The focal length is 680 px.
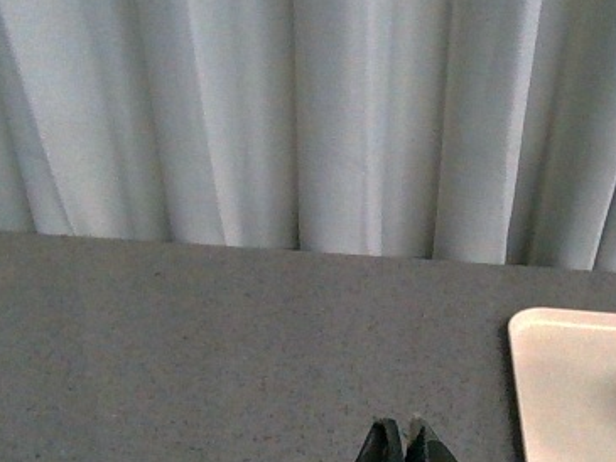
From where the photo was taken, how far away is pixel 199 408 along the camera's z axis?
0.46 m

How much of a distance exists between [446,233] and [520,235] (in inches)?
3.07

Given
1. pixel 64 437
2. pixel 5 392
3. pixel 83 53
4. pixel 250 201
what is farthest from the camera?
pixel 250 201

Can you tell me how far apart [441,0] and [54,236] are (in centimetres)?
43.9

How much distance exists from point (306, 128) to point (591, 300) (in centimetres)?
29.4

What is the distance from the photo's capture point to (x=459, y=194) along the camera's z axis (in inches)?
24.26

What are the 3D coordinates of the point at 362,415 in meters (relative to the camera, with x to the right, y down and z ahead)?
(0.037, 0.125, 0.445)

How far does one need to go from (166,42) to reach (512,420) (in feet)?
1.32

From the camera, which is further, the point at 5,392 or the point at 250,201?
the point at 250,201

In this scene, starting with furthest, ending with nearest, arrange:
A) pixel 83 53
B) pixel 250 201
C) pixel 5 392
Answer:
pixel 250 201 → pixel 83 53 → pixel 5 392

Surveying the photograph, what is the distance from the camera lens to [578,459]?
1.319ft

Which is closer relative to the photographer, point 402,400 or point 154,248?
point 402,400

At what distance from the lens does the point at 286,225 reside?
0.69 metres

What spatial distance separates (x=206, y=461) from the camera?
409mm

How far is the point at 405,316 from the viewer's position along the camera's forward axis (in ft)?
1.84

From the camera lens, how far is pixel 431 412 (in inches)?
17.64

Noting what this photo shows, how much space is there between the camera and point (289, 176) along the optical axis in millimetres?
657

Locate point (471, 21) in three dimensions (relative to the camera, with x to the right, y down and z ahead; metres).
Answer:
(0.129, -0.164, 0.543)

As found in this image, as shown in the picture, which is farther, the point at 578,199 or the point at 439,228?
the point at 439,228

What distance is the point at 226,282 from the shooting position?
0.62 meters

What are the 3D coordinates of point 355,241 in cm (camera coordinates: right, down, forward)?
(4.6, 1.2, 65.3)

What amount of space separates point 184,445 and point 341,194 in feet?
0.94

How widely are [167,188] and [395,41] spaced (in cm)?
25.1
